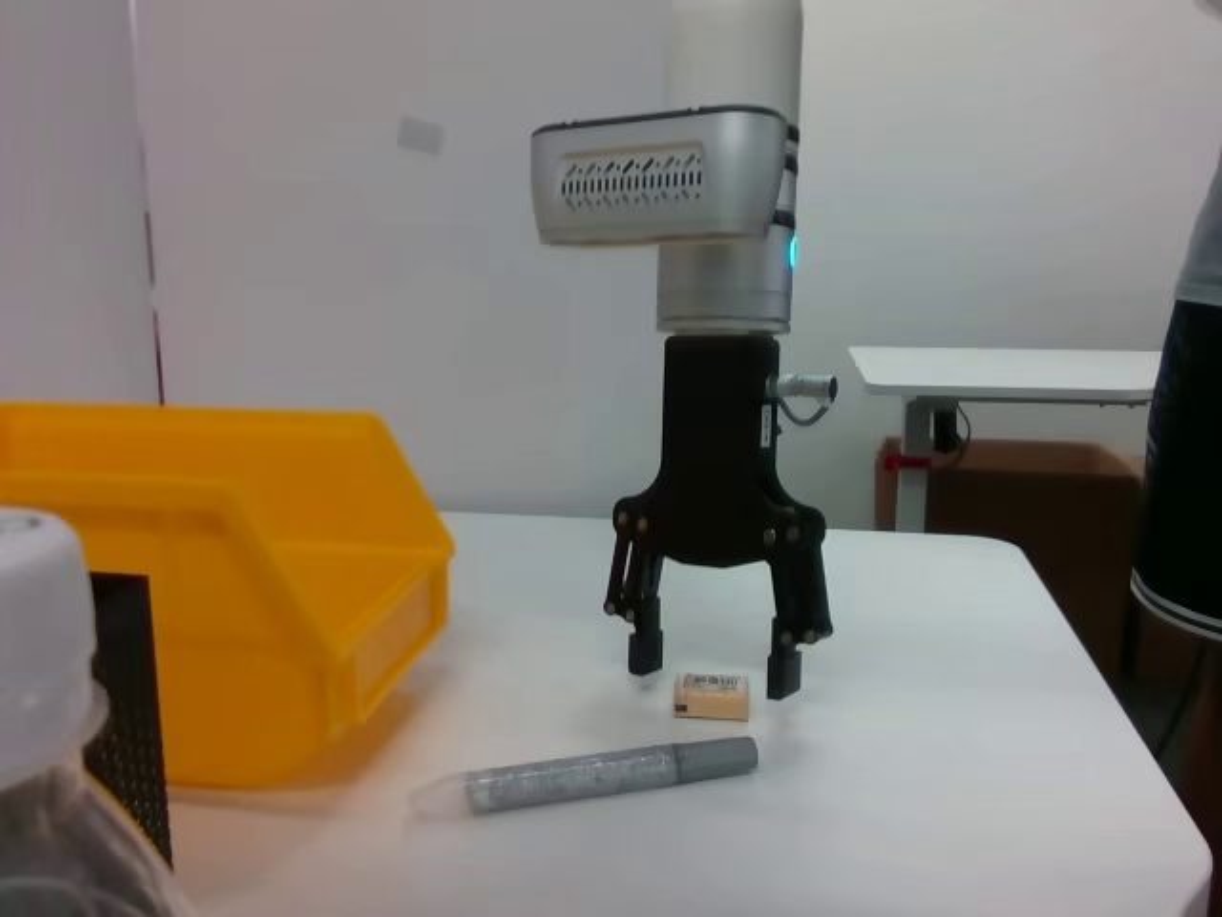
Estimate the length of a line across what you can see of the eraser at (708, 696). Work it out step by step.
Real size ≈ 3.1 cm
Endpoints: (675, 695), (749, 698)
Apparent size = √((749 - 675)² + (698 - 695)²) = 74 px
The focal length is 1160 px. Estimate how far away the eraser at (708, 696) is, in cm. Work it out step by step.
Depth = focal length × real size / apparent size = 1160 × 3.1 / 74 = 48.6 cm
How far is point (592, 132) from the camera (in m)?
0.40
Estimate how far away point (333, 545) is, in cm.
52.7
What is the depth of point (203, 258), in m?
0.84
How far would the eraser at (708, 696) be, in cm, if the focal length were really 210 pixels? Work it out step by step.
Depth = focal length × real size / apparent size = 210 × 3.1 / 74 = 8.8 cm
